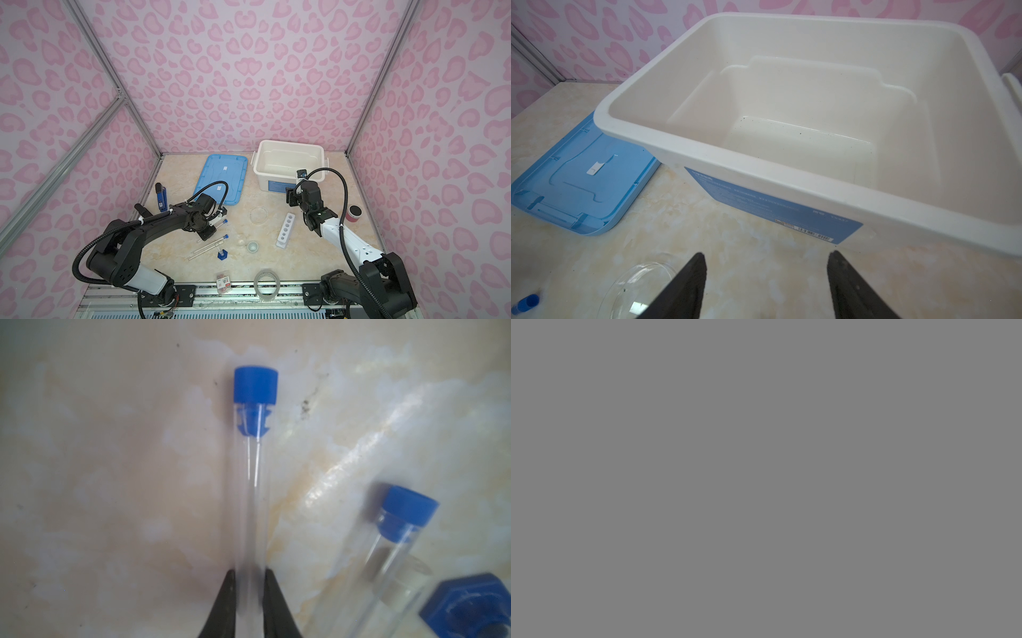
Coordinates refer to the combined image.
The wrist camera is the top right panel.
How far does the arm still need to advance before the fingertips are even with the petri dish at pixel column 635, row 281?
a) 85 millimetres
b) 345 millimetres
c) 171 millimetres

a) 85 millimetres

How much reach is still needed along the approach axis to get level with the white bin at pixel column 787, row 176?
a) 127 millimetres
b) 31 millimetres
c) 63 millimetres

b) 31 millimetres

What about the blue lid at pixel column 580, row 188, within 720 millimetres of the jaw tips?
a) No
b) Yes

b) Yes

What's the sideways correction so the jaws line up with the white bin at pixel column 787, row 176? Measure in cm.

Right: 1.5 centimetres

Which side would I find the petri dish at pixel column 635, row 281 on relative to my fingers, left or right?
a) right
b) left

b) left

